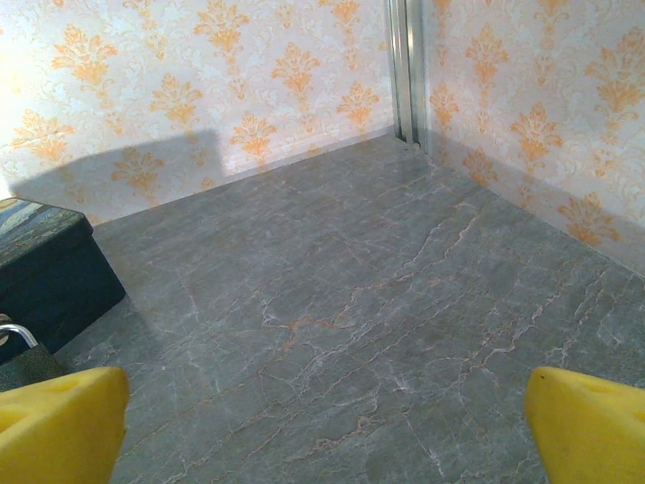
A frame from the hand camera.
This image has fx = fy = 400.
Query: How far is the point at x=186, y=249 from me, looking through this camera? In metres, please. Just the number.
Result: 0.360
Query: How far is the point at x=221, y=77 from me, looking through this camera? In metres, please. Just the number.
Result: 0.445
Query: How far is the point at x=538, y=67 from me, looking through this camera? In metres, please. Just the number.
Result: 0.333
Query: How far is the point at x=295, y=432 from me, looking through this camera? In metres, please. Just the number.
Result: 0.198
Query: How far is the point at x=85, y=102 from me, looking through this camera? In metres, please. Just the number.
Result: 0.411
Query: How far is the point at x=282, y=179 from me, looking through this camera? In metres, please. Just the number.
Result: 0.449
